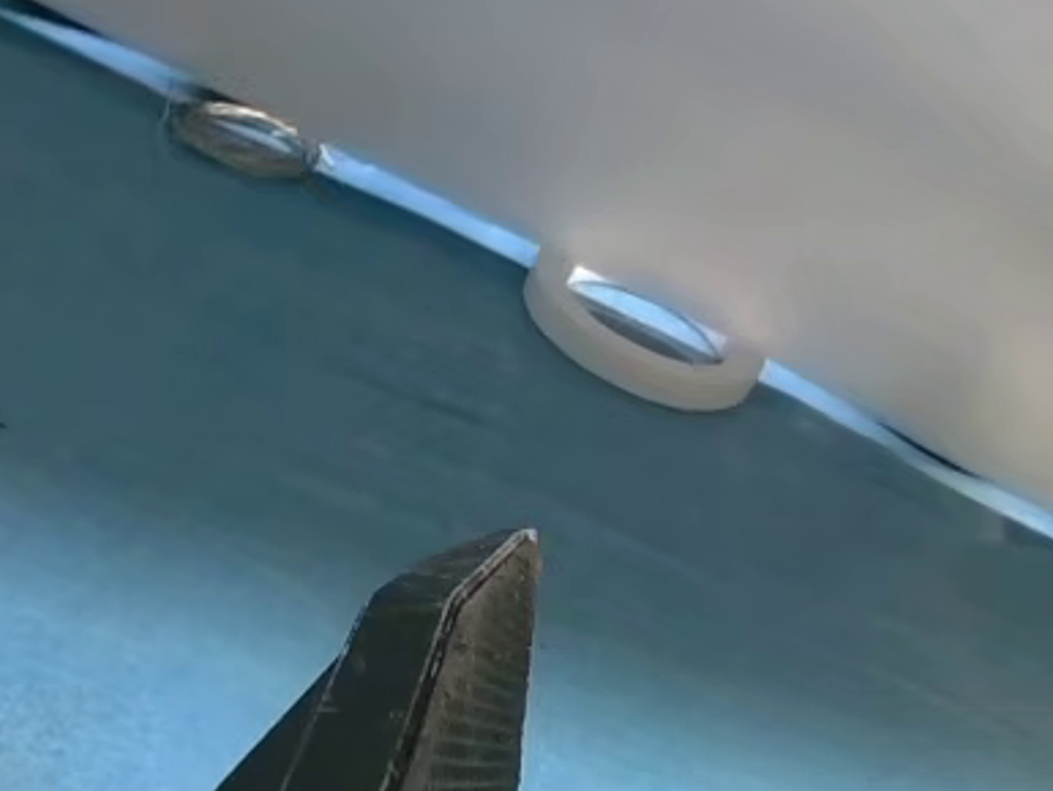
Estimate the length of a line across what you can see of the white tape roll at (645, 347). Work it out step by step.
Real size ≈ 9.2 cm
Edge pixels: (525, 287), (742, 396)
Size in pixels = √((742 − 525)² + (396 − 287)²) = 243 px
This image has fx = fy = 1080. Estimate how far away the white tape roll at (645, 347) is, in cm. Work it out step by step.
Depth = focal length × real size ÷ size in pixels = 1080 × 9.2 ÷ 243 = 40.9 cm
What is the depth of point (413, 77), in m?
0.393
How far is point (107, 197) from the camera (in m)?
0.338
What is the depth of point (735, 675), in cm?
28.9
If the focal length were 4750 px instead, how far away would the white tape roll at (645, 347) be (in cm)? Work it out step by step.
Depth = focal length × real size ÷ size in pixels = 4750 × 9.2 ÷ 243 = 179.8 cm
